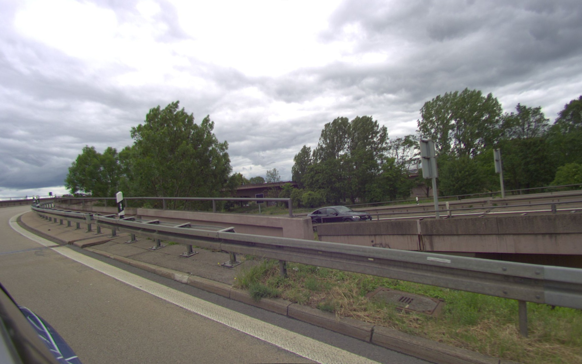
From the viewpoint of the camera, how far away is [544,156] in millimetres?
46533

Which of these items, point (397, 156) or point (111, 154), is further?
point (397, 156)

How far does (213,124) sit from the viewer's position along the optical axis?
52.5ft

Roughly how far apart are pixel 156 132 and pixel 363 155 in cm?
5462

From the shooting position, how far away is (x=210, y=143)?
15.3 meters

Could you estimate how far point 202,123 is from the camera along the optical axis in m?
15.8

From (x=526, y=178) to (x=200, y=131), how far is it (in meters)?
54.4

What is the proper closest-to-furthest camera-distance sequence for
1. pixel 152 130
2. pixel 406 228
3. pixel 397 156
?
pixel 406 228
pixel 152 130
pixel 397 156

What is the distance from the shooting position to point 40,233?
11.2 meters

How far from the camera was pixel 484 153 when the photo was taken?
54043mm

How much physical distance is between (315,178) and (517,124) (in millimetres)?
41865

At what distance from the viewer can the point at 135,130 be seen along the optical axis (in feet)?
51.4

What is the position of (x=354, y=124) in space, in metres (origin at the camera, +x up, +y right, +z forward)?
(14.48, 17.94, 79.50)

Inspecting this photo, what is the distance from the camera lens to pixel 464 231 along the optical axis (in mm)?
10874

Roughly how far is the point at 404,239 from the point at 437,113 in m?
58.9

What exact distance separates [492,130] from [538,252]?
5681 centimetres

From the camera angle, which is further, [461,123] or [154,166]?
[461,123]

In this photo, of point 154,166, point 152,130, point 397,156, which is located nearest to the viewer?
point 154,166

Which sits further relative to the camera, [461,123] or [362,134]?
[362,134]

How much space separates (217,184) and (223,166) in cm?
115

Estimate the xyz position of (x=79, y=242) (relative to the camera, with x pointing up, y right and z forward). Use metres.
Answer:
(-1.71, -5.88, 8.61)

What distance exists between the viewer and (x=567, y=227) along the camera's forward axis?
8.90 m

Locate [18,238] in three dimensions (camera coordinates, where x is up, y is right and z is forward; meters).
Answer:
(-1.93, -9.20, 10.37)
